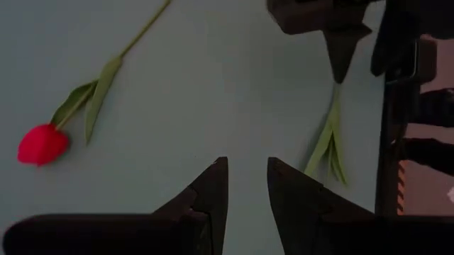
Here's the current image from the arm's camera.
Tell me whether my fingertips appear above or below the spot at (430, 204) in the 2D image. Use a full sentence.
The fingertips appear above the spot at (430, 204) in the 2D image.

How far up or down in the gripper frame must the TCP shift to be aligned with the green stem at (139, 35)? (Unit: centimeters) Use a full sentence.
For the arm to point straight at the green stem at (139, 35), its up/down shift in the gripper's own frame is 6.8 centimetres up.

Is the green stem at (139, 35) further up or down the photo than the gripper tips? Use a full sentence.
In the photo, the green stem at (139, 35) appears further up.

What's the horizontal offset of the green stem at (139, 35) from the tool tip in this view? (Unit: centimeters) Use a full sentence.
In the left-right direction, the green stem at (139, 35) is displaced from the claw by 11.7 centimetres to the left.

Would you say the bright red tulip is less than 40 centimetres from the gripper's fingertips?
yes

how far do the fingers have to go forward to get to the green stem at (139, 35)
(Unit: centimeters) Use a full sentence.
The green stem at (139, 35) lies ahead of the gripper tips, along the gripper axis, by 19.7 centimetres.

